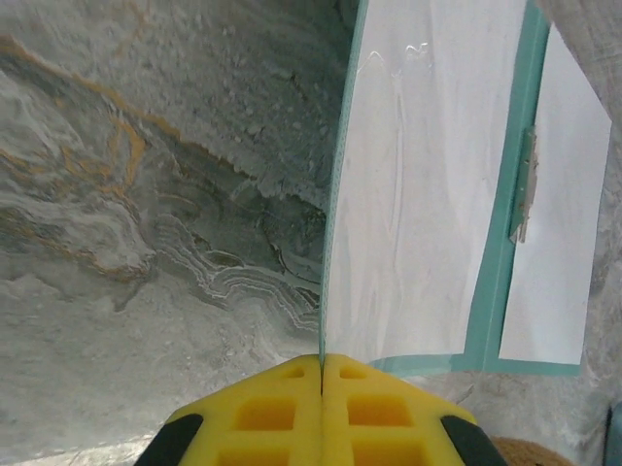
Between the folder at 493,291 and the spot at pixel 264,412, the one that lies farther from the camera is the folder at 493,291.
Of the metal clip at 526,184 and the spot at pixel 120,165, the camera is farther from the metal clip at 526,184.
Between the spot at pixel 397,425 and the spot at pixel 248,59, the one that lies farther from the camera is the spot at pixel 248,59.
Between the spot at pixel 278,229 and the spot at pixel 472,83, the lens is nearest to the spot at pixel 278,229.
